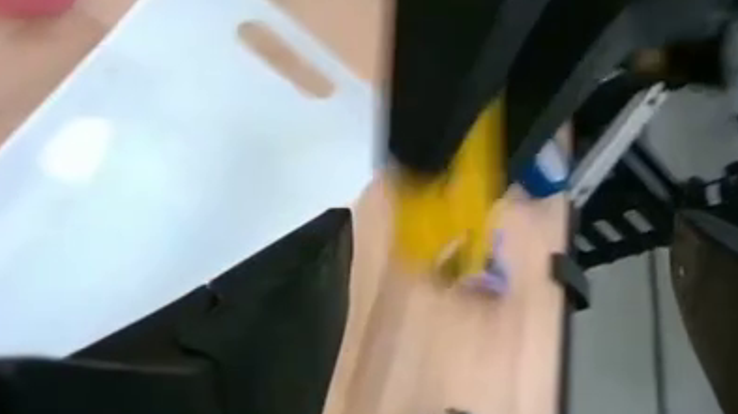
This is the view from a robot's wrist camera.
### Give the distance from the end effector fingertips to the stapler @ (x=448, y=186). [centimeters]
My estimate: 1.3 cm.

